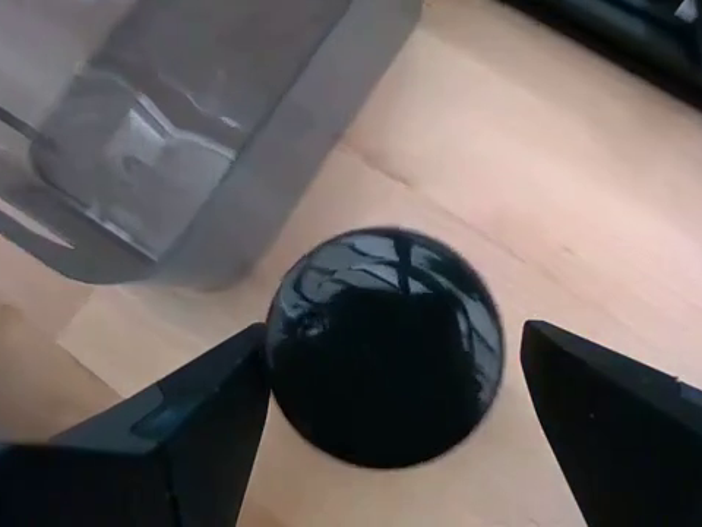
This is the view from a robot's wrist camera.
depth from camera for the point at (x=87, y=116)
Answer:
roughly 223 mm
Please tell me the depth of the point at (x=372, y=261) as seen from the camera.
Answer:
roughly 89 mm
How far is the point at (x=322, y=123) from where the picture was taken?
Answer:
roughly 215 mm
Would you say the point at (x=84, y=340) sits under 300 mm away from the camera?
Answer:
yes
